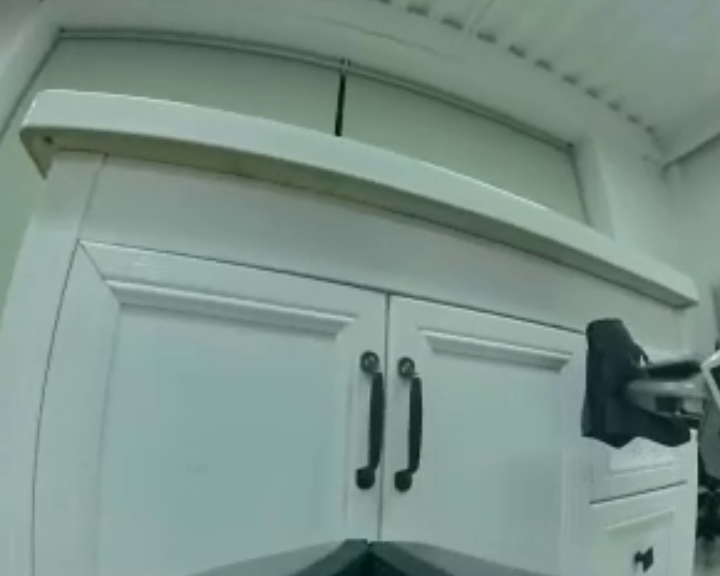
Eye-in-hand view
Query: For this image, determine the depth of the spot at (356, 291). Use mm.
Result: 349mm
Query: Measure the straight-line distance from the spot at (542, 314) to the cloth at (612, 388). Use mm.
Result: 119mm
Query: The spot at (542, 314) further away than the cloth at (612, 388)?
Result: yep
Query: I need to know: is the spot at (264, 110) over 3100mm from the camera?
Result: nope
